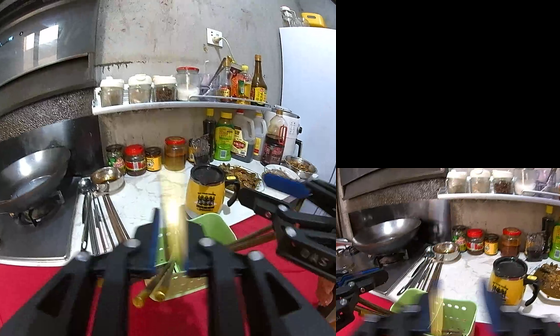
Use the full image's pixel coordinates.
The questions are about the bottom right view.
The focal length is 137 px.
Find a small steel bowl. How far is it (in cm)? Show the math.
Position in the image: (446, 250)
Opposite edges: (435, 253), (458, 249)
Apparent size = sqrt((458 - 435)**2 + (253 - 249)**2) = 23 px
Real size ~ 10.4 cm
Depth = focal length * real size / apparent size = 137 * 10.4 / 23 = 61.9 cm
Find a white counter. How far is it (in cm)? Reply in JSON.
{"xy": [464, 272], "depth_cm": 53.4}
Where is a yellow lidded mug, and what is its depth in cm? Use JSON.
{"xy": [506, 285], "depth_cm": 29.1}
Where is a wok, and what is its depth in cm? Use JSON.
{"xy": [386, 234], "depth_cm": 68.6}
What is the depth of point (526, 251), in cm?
59.7
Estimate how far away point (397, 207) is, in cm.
72.1
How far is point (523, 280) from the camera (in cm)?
28.6
